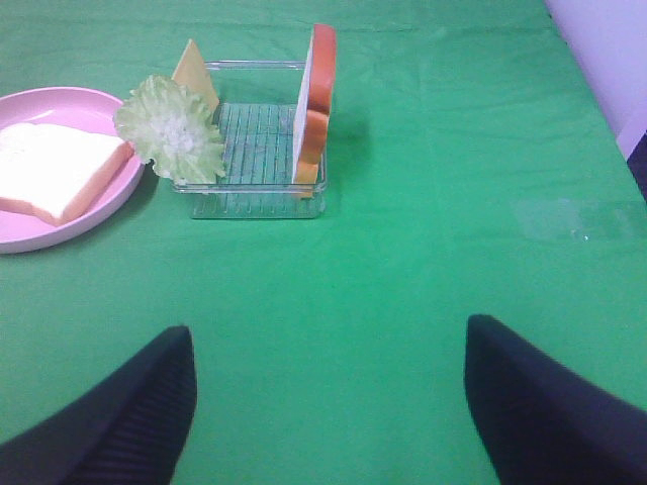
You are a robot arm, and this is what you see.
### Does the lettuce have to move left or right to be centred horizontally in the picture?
right

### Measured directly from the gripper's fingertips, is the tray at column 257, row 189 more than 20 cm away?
yes

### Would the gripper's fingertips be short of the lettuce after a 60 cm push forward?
no

